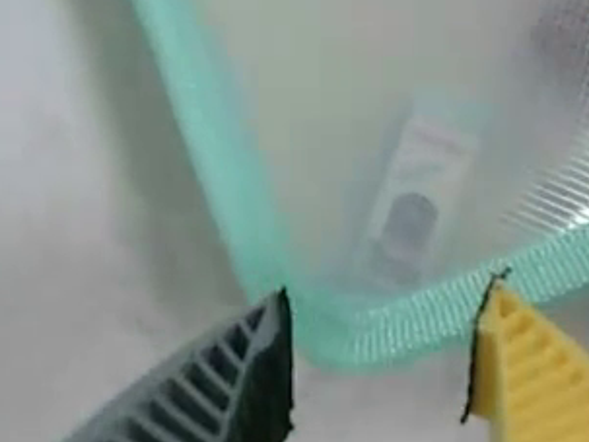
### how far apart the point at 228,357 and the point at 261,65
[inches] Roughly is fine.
5in

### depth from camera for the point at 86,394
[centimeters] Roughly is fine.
22cm

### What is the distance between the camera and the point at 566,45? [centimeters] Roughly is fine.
21cm

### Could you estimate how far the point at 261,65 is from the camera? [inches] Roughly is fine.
9in

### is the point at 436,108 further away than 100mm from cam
yep

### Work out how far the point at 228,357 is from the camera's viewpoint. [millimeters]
114mm

